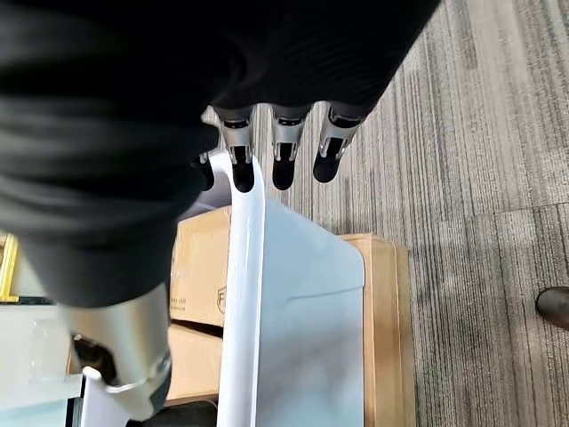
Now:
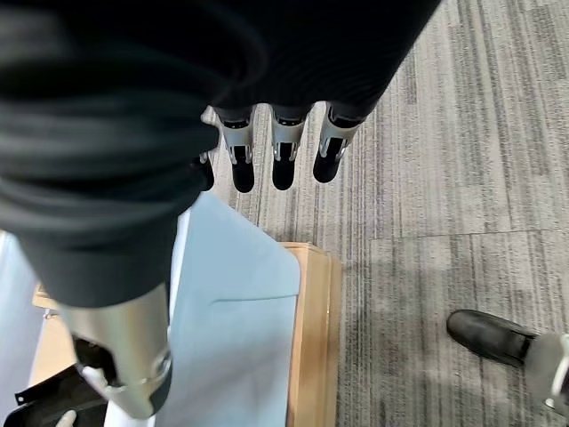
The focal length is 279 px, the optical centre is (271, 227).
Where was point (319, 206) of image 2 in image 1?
[376, 193]
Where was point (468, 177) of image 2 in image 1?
[549, 140]
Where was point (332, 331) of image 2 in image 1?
[404, 320]
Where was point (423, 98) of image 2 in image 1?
[485, 60]
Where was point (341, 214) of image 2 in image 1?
[402, 198]
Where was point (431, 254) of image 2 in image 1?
[511, 231]
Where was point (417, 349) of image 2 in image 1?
[502, 333]
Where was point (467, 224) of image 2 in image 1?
[551, 193]
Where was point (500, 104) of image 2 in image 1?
out of view
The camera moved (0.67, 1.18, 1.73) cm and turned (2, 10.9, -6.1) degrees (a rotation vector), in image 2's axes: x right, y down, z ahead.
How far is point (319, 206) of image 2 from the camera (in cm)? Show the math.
Match in image 1: (376, 193)
Lens distortion: small
Without the rotation = (376, 193) rotated by (-2, -10.9, 6.1) degrees = (321, 212)
Shift in y = 212 - 206 = 6 px, too small to triangulate
Depth: about 62.3 cm
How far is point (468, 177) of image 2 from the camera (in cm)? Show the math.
Match in image 1: (549, 140)
Lens distortion: small
Without the rotation = (549, 140) rotated by (-2, -10.9, 6.1) degrees = (463, 185)
Shift in y = 185 - 177 = 8 px, too small to triangulate
Depth: about 52.2 cm
